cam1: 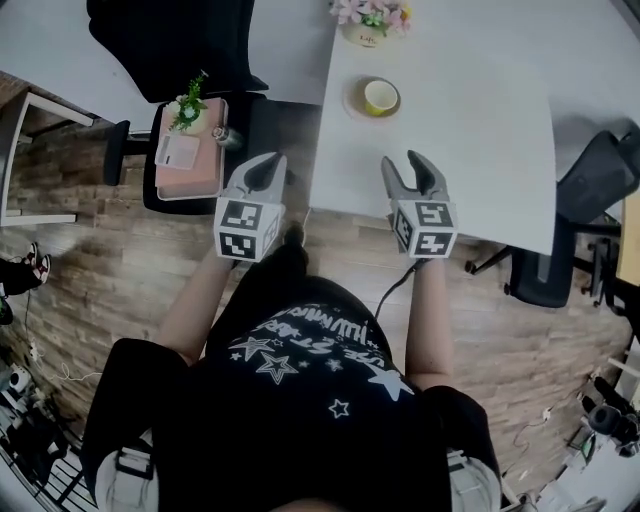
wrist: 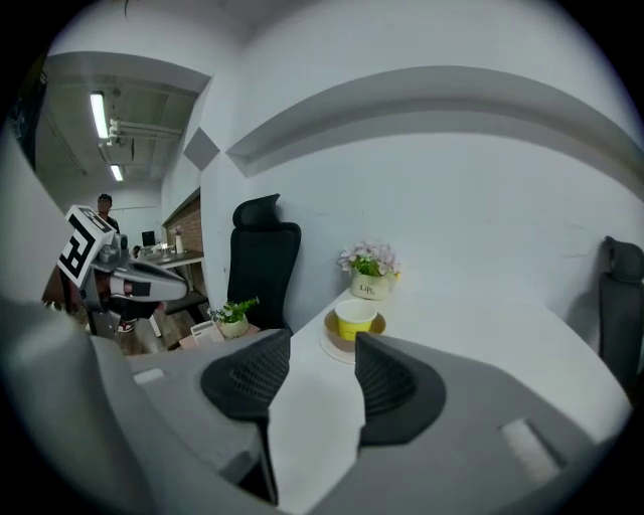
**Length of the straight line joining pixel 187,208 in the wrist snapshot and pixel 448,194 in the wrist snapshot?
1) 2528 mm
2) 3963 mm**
1)

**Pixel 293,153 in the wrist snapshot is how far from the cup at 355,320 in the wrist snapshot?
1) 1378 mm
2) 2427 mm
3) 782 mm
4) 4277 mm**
3)

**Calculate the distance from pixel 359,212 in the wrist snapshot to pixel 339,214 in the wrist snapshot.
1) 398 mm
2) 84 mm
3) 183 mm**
2)

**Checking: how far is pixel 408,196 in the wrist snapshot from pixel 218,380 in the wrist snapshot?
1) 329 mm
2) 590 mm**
2)

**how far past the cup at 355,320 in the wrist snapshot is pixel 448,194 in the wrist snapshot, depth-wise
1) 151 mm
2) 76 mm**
1)

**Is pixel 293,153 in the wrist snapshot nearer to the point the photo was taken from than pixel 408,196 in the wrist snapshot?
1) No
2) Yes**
1)

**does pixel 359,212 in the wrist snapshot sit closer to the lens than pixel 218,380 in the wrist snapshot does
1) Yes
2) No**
2)

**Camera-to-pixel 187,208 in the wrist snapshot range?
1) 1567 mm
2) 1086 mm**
1)

